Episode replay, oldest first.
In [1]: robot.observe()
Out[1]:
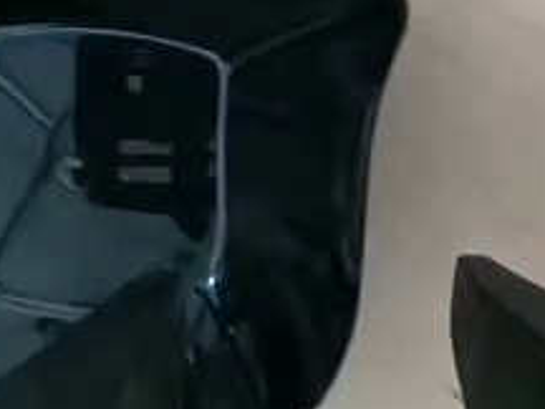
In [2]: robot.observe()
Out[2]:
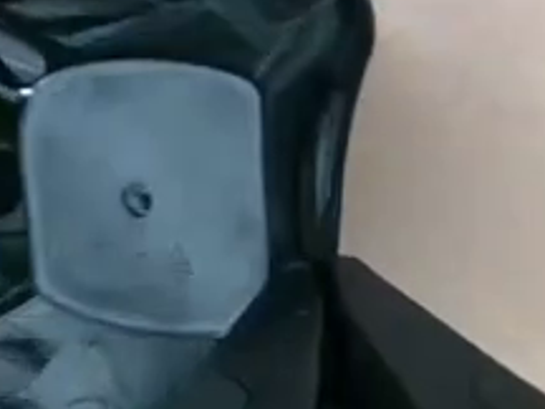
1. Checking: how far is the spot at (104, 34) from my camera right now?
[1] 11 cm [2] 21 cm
1
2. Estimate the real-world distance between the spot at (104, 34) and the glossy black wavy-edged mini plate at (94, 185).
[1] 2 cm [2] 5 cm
1
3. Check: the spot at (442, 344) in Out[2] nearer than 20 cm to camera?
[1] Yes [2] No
1
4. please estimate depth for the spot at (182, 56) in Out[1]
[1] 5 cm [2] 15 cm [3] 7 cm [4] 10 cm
4
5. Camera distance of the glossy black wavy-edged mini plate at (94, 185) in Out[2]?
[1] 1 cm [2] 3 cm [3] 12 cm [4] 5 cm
3
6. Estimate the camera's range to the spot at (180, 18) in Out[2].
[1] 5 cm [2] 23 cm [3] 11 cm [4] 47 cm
3
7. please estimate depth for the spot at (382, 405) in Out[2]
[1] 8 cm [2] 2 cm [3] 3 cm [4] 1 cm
1
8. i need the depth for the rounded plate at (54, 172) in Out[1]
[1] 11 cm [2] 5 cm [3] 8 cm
1
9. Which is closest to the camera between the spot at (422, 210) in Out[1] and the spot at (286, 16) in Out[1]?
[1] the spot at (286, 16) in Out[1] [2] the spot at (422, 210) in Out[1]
1
